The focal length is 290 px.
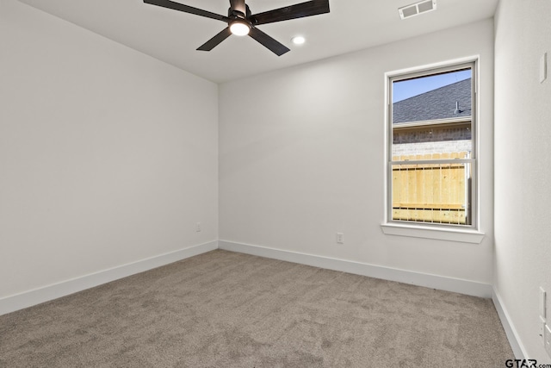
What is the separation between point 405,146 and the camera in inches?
130

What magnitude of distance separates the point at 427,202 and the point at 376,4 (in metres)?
2.09

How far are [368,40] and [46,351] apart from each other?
12.9 feet

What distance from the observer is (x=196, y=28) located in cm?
295

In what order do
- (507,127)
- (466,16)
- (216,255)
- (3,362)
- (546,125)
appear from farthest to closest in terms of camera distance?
(216,255) > (466,16) > (507,127) > (3,362) > (546,125)

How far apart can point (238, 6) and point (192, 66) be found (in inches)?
83.8

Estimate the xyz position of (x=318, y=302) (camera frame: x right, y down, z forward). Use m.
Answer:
(0.39, 1.09, 2.64)

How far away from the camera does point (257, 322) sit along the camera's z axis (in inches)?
90.2

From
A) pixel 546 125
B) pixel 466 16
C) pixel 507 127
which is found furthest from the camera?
pixel 466 16

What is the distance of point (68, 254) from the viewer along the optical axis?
2873 mm

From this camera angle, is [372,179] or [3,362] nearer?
[3,362]

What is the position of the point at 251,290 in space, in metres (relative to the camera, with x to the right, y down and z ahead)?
(-0.24, 1.09, 2.96)

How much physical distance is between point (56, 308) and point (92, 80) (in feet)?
7.40

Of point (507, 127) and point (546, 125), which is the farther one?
point (507, 127)

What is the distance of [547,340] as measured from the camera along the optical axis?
131cm

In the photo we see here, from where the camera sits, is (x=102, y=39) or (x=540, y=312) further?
(x=102, y=39)

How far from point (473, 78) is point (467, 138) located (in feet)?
2.00

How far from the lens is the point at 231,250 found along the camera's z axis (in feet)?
14.8

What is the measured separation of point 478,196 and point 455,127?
0.76 meters

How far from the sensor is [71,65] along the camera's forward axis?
9.45ft

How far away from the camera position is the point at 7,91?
2.46 metres

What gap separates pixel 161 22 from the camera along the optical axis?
2857mm

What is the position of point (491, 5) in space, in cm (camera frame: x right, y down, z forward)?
(191, -157, 254)
